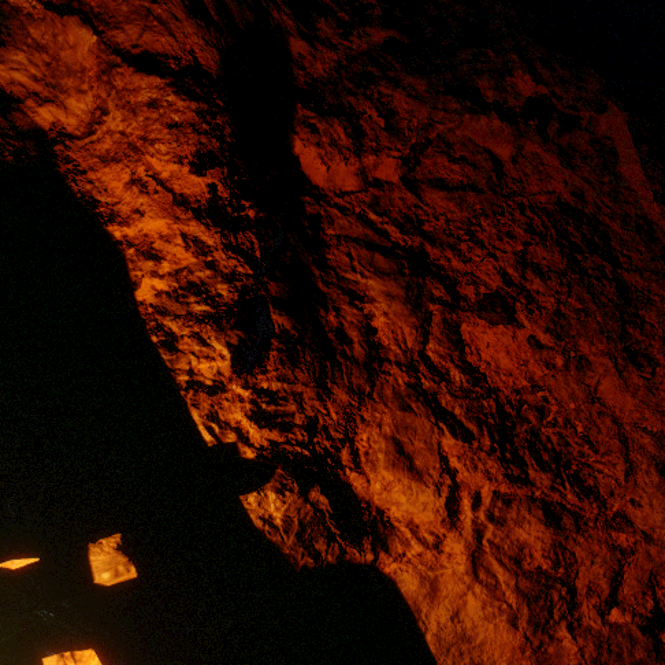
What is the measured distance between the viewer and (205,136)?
1985mm

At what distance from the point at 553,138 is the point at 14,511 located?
3057 mm

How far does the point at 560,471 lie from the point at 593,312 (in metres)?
0.81

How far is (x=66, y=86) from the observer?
207 centimetres

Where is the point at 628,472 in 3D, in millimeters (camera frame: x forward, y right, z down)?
(2051, 1443, 686)

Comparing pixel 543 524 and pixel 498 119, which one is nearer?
pixel 543 524

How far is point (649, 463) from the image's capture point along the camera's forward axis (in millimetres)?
2044

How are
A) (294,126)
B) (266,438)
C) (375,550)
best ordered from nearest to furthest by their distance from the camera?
(266,438) < (375,550) < (294,126)

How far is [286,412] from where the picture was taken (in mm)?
1940

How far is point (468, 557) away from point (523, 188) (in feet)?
6.18

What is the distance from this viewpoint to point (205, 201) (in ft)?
6.52

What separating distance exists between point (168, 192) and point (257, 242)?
1.41 feet

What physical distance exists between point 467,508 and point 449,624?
1.84ft

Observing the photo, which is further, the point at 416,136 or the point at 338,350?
the point at 416,136

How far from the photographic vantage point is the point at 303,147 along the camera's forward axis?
2.28 meters

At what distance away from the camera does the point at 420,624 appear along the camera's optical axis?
81.3 inches

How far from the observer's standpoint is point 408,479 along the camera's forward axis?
2.09 m

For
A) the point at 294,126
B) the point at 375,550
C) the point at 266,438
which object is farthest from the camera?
the point at 294,126

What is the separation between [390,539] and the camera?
209 centimetres

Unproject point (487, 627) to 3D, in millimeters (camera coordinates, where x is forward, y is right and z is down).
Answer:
(1974, 734, 1394)

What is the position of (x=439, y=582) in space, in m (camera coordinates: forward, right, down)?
(2.07, 0.53, 1.23)

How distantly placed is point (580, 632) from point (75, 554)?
84.7 inches

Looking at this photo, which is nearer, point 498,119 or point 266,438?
point 266,438
